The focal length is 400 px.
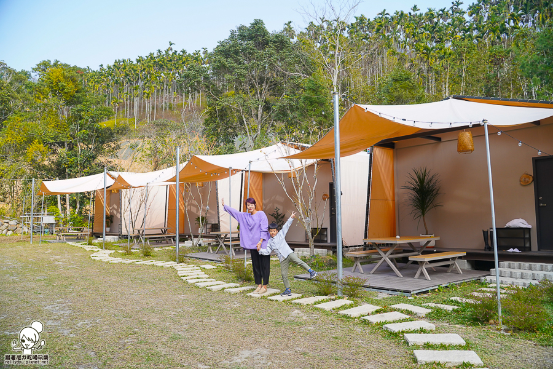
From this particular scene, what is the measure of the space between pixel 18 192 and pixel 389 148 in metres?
19.9

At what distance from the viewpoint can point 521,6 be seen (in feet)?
77.2

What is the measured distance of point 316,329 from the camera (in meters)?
3.36

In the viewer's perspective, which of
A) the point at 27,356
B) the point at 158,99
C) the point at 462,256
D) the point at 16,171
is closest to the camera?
the point at 27,356

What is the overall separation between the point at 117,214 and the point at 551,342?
47.9 feet

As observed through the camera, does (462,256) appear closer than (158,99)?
Yes

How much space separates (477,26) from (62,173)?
25599mm

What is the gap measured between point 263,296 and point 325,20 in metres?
16.9

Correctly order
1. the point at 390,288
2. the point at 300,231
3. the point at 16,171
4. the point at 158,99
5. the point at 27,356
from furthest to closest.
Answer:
1. the point at 158,99
2. the point at 16,171
3. the point at 300,231
4. the point at 390,288
5. the point at 27,356

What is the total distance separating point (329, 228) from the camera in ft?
32.0

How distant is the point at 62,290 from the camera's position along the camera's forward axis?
5258 millimetres

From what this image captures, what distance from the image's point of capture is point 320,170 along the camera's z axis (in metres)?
9.91

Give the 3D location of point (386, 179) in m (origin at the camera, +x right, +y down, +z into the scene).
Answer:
(2.22, -0.09, 8.03)

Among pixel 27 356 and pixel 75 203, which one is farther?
pixel 75 203

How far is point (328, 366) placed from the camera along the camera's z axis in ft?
8.30

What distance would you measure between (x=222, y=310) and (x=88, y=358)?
1610mm

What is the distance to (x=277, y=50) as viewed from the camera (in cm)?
2144

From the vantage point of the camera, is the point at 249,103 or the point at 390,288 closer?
the point at 390,288

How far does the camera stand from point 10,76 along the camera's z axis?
1962cm

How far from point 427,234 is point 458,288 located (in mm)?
2501

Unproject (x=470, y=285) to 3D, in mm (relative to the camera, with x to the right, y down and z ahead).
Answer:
(2556, 1325, 5242)

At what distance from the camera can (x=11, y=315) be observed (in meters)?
3.88

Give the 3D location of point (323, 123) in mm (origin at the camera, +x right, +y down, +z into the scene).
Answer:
(2108, -2714, 17828)
